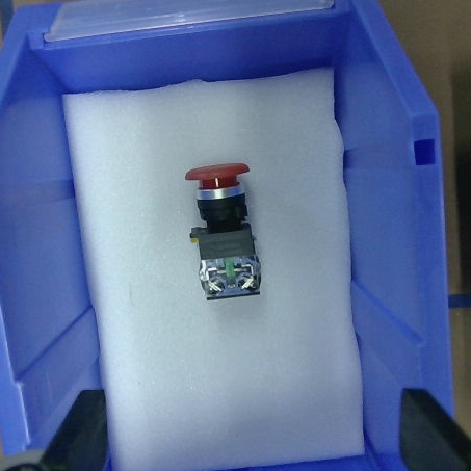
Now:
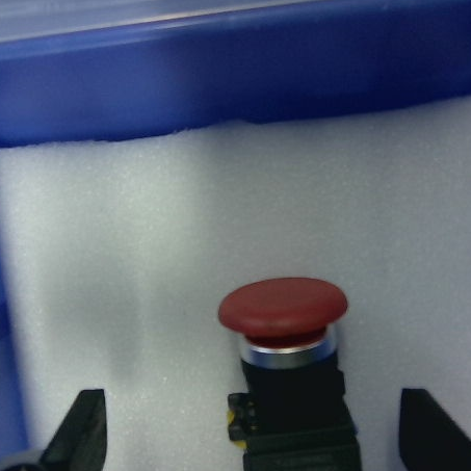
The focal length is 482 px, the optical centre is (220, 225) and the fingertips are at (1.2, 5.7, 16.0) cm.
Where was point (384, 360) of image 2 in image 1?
[276, 211]
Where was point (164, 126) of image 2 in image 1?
[158, 83]
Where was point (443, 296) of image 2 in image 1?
[307, 176]
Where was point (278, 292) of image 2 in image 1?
[216, 166]
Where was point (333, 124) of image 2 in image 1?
[247, 82]
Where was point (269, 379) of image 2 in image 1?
[209, 205]
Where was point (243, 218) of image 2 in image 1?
[200, 133]
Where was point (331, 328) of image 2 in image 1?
[240, 180]
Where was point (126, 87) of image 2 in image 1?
[139, 61]
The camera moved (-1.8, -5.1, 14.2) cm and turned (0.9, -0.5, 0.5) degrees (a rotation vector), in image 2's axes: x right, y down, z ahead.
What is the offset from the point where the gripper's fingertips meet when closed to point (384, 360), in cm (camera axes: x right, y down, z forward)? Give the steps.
Match in image 1: (276, 211)
Lens distortion: small
Corrected for the turn = (276, 211) rotated by (-0.9, 0.5, -0.5) degrees = (280, 218)
Shift in y = 218 - 360 = -142 px
Pixels from centre = 218 - 225 = -7 px
Depth = (focal length * move down - pixels from centre * move ahead) / shift = (482 * (-5.1) - (-7) * 14.2) / (-142) = (-2458.2 - (-99.4)) / (-142) = -2358.8 / (-142) = 16.6 cm
Right of the camera = (x - centre x) * depth / focal length = (384 - 220) * 16.6 / 482 = 5.6 cm
Down from the camera = (y - centre y) * depth / focal length = (360 - 225) * 16.6 / 482 = 4.6 cm
Offset = (right, down, depth) - fingertips = (5.6, 4.6, 16.6) - (1.2, 5.7, 16.0) = (4.4, -1.1, 0.6) cm
Would the fingertips close on that exact spot? maybe
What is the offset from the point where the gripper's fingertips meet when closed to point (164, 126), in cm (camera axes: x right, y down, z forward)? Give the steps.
Match in image 1: (158, 83)
Lens distortion: small
Corrected for the turn = (158, 83) rotated by (-0.9, 0.5, -0.5) degrees = (161, 92)
Shift in y = 92 - 126 = -34 px
Pixels from centre = 92 - 225 = -133 px
Depth = (focal length * move down - pixels from centre * move ahead) / shift = (482 * (-5.1) - (-133) * 14.2) / (-34) = (-2458.2 - (-1888.6)) / (-34) = -569.6 / (-34) = 16.8 cm
Right of the camera = (x - centre x) * depth / focal length = (164 - 220) * 16.8 / 482 = -2.0 cm
Down from the camera = (y - centre y) * depth / focal length = (126 - 225) * 16.8 / 482 = -3.5 cm
Offset = (right, down, depth) - fingertips = (-2.0, -3.5, 16.8) - (1.2, 5.7, 16.0) = (-3.2, -9.2, 0.8) cm
Would the fingertips close on that exact spot? no
